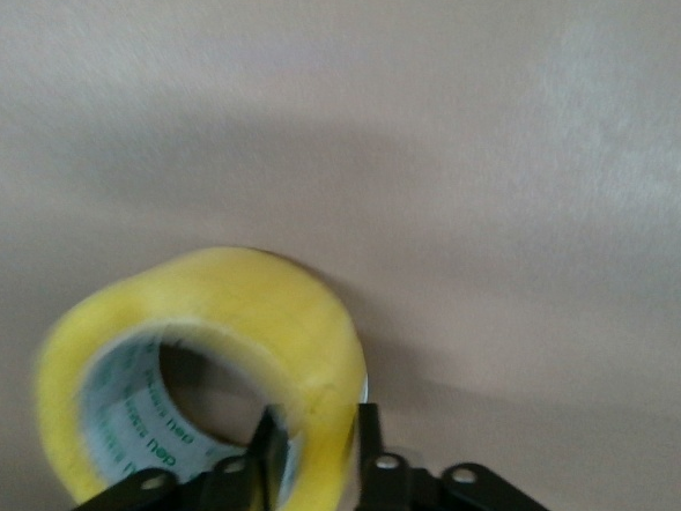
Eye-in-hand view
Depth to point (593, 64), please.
0.151m
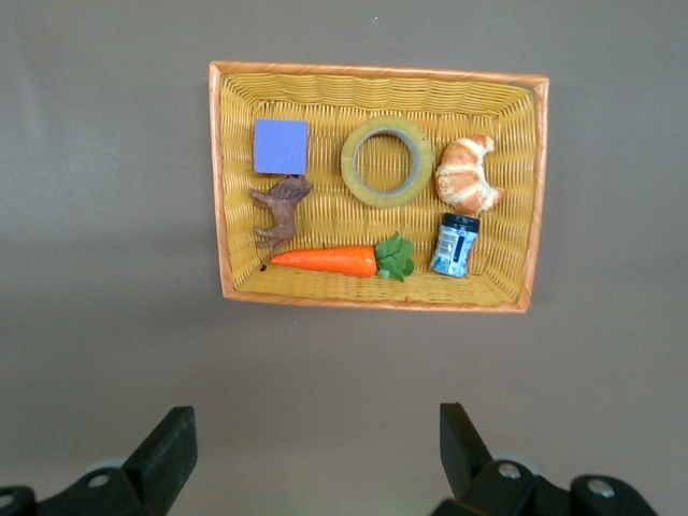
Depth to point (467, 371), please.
0.610m
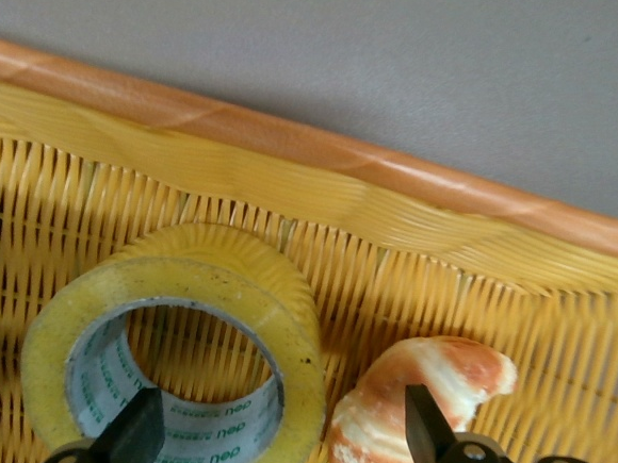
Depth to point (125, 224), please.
0.180m
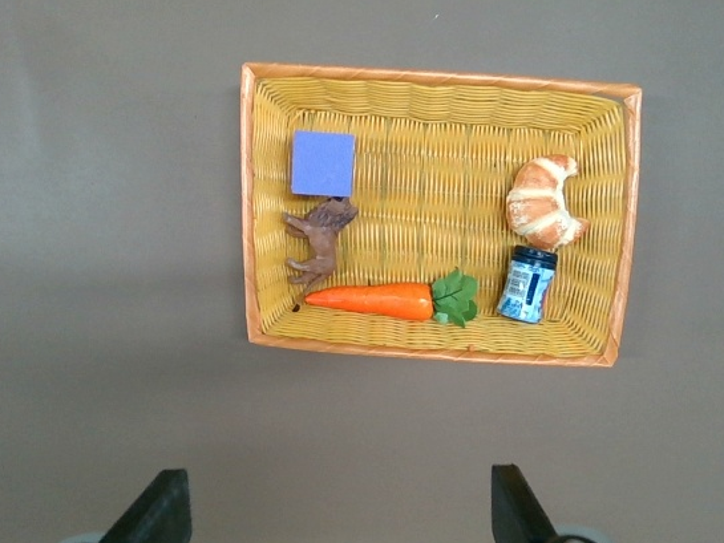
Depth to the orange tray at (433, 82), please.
0.498m
